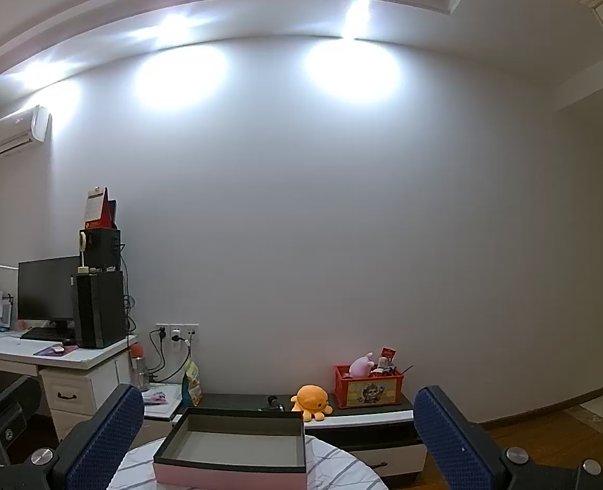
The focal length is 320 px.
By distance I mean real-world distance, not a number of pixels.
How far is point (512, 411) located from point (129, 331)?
255.8 centimetres

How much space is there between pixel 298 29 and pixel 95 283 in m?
1.87

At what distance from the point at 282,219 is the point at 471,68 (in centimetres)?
180.5

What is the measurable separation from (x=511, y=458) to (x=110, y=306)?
65.70 inches

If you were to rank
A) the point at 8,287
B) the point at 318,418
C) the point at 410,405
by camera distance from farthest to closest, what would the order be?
the point at 8,287
the point at 410,405
the point at 318,418

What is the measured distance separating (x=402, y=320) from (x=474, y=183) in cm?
97.0

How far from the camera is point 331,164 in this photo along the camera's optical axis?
172.7cm

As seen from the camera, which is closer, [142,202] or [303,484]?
[303,484]

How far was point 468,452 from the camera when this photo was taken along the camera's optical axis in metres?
0.07

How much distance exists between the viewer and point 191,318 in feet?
5.28

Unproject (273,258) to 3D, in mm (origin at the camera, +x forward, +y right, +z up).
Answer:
(1664, -145, -67)

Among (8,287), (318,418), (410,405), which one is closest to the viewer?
(318,418)

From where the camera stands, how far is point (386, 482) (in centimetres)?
124.8

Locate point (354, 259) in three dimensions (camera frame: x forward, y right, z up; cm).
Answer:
(169.4, 28.2, -7.4)

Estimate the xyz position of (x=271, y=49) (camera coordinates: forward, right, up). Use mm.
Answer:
(1771, -158, 1251)

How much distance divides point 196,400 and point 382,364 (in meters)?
0.99

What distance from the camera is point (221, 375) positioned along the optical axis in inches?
62.73

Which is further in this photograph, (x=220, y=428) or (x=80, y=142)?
(x=80, y=142)

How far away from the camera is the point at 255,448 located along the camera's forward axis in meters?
0.58

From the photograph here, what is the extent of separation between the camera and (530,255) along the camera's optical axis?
5.851ft

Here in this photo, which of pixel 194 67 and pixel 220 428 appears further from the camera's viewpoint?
pixel 194 67

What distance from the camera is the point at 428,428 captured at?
0.308 feet

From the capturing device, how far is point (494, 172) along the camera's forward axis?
71.10 inches
